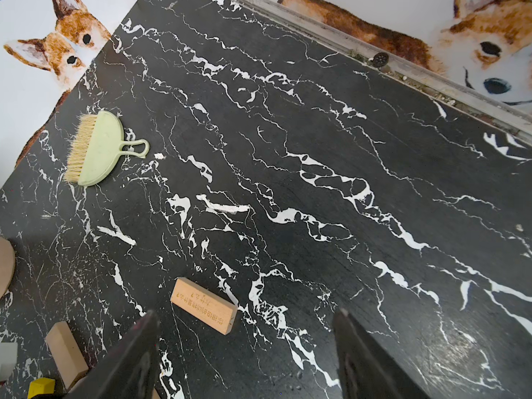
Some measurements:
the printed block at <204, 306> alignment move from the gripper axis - 4.9cm left, then 13.7cm down.
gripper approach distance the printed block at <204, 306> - 11.6cm.
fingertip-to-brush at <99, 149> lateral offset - 24.1cm left.
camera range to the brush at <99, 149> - 38.8cm.
